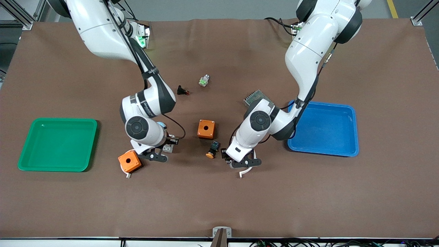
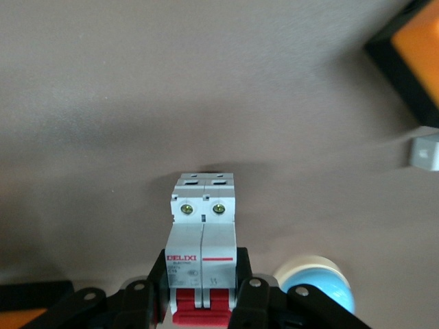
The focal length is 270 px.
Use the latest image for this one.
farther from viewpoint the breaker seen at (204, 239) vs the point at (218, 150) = point at (218, 150)
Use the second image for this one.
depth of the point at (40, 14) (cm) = 17.3
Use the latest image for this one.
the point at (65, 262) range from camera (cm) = 22.5
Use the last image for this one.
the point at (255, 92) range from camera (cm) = 18.8
